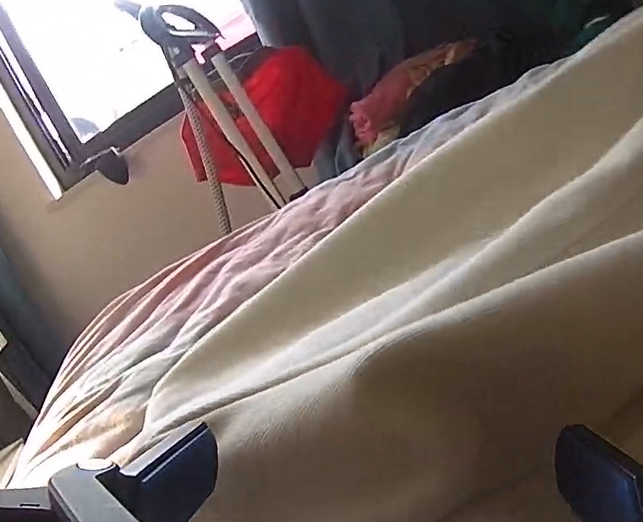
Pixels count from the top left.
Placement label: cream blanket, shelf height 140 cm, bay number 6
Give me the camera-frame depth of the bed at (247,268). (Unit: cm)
67
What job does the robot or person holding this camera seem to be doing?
Possibly making or tidying a bed
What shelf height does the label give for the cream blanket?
140 cm
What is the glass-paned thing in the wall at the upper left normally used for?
It lets daylight and fresh air into a room.
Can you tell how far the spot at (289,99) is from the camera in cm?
146
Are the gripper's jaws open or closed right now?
Open
